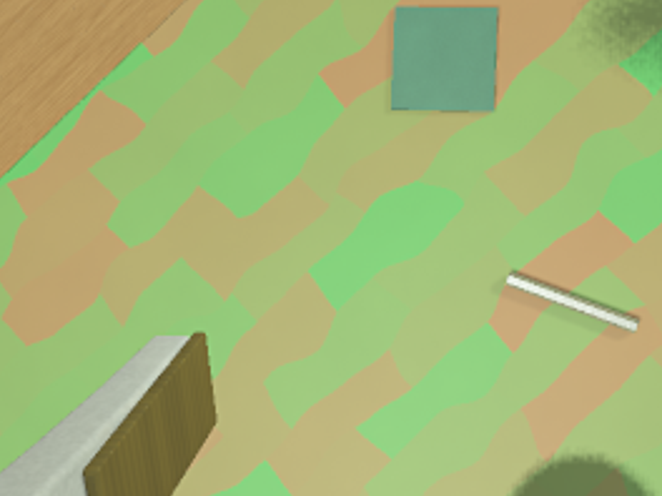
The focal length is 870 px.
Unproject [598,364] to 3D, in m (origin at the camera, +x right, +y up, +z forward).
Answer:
(0.128, -0.057, 0.410)

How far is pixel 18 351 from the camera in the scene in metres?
0.502

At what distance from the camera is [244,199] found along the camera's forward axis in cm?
46.3

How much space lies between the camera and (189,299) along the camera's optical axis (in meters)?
0.473

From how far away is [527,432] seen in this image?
0.422 meters

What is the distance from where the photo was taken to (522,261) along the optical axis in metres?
0.420

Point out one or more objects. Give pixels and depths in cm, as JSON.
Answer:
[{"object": "tile", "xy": [445, 58], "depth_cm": 42.7}]

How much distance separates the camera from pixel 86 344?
1.609 ft

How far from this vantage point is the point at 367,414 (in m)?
0.446

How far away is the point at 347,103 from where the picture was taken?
445 mm
